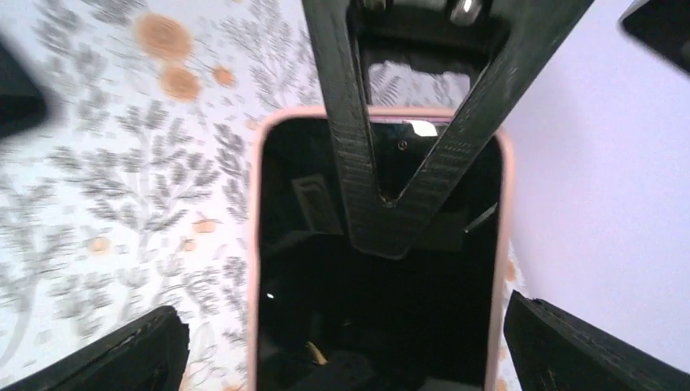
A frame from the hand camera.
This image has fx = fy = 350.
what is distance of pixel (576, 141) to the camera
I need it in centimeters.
40.6 cm
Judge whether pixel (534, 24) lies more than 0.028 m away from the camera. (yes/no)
yes
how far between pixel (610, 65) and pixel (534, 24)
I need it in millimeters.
401 mm
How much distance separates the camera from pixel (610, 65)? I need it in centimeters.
36.9 cm
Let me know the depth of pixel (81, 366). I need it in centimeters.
6.2 cm
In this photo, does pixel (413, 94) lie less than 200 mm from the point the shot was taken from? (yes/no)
no
